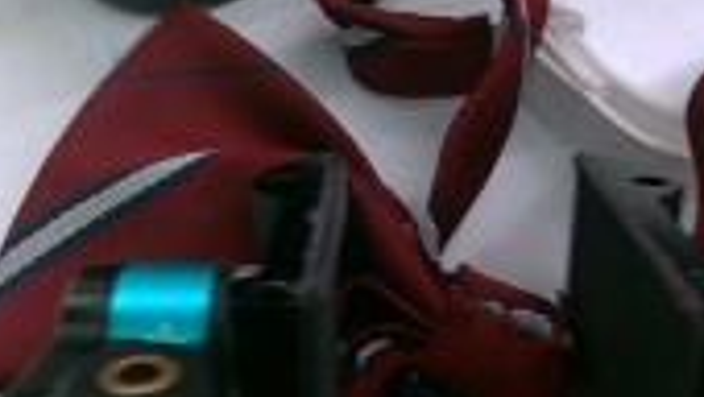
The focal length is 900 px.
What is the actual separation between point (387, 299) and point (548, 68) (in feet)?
0.135

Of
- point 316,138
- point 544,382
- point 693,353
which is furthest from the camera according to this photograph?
point 316,138

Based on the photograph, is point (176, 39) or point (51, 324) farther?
point (176, 39)

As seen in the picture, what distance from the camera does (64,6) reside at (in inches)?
5.74

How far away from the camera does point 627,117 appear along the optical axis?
4.27 inches

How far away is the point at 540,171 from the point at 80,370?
0.250 feet

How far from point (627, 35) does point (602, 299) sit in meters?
0.065

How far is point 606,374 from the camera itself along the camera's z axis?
0.082 m

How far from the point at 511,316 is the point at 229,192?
1.35 inches

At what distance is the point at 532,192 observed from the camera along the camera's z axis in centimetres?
12.2

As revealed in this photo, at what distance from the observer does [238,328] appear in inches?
2.70

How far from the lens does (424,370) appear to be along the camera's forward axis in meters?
0.089

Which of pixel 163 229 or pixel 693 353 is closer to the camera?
pixel 693 353

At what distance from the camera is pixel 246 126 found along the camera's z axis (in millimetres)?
110

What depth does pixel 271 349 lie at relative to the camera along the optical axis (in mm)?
68

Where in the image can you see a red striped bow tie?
(176, 163)

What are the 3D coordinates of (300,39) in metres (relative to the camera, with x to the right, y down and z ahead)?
(-0.008, -0.025, 0.139)

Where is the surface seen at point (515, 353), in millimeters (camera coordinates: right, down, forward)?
(16, 15, 87)
